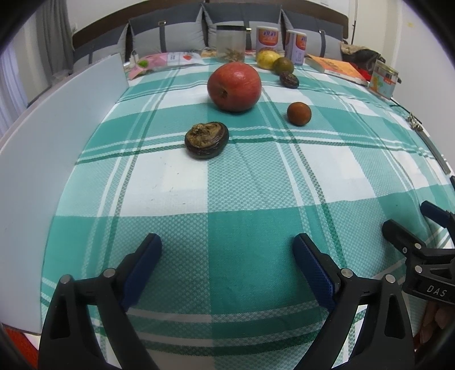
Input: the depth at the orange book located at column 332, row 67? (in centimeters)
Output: Close to 39.1 centimeters.
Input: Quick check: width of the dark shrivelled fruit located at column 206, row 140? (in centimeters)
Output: Close to 4.1 centimeters.
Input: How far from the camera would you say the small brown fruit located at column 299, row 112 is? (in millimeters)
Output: Close to 181 millimeters.
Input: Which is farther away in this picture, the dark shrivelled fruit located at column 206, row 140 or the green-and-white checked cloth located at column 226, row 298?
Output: I'd go with the dark shrivelled fruit.
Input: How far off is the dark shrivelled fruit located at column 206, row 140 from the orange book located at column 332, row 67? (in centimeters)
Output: They're about 56.4 centimeters apart.
